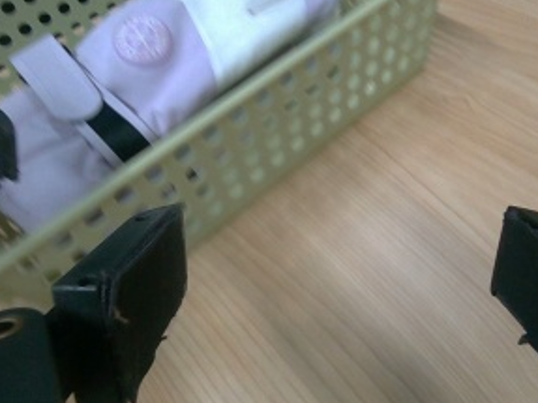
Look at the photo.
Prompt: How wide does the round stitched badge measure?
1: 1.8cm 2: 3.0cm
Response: 2: 3.0cm

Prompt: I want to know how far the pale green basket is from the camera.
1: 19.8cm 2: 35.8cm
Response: 1: 19.8cm

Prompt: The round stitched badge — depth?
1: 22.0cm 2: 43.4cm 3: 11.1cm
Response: 1: 22.0cm

